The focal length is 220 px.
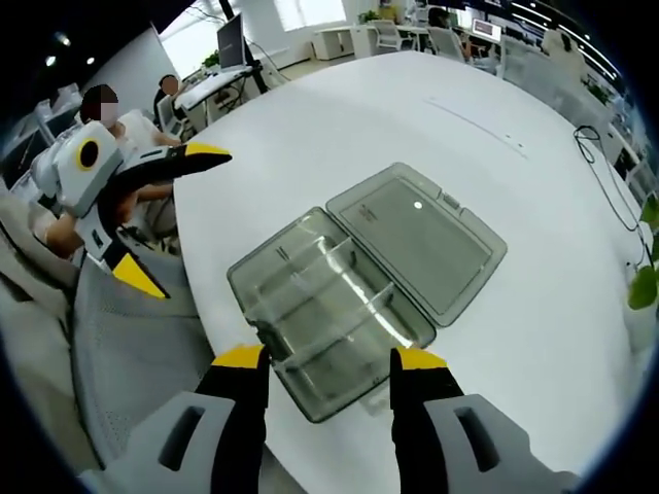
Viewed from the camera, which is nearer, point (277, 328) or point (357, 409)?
point (357, 409)

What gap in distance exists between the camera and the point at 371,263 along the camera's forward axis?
0.620ft

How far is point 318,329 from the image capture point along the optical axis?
0.200m

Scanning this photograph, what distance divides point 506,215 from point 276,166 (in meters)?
0.355

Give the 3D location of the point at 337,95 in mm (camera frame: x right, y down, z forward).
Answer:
(17, -393, 444)

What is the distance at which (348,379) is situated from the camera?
172mm

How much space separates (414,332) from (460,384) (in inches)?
2.86

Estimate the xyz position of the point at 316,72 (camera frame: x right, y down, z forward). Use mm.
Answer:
(-51, -666, 606)

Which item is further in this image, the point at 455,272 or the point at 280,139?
the point at 280,139

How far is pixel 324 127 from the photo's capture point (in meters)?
0.368

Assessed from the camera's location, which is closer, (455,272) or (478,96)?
(455,272)

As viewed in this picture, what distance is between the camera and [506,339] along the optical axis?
5.99 inches

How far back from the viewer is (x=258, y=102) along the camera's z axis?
539 millimetres

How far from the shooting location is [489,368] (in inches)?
5.68

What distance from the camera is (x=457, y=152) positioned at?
0.276 m

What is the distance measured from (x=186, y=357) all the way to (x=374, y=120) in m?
0.501

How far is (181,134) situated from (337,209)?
2824 mm

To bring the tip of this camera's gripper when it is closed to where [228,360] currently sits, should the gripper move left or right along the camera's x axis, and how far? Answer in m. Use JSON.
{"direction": "left", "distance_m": 0.052}

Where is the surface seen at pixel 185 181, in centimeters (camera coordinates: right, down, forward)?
(-33.1, -16.0, 40.0)

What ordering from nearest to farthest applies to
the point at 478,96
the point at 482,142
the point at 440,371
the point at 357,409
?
the point at 440,371, the point at 357,409, the point at 482,142, the point at 478,96

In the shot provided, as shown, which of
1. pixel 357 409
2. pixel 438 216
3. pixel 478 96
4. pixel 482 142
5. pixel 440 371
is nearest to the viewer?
pixel 440 371

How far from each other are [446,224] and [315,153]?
23.4 cm

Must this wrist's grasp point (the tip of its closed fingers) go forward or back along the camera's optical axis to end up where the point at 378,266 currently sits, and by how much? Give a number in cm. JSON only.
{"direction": "forward", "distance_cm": 5.5}

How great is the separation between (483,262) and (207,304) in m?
0.315

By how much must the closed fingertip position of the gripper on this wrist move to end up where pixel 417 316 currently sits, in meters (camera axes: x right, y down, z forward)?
(0.062, -0.013, 0.024)

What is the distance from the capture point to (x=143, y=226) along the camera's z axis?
0.818 metres

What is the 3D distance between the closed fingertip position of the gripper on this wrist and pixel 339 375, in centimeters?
7.2
